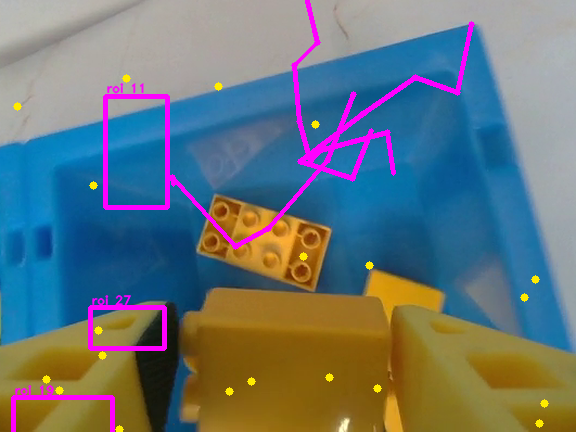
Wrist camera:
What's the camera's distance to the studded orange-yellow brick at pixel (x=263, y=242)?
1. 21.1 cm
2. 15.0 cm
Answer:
1.
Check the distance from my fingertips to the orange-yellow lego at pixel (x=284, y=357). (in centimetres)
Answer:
1.1 cm
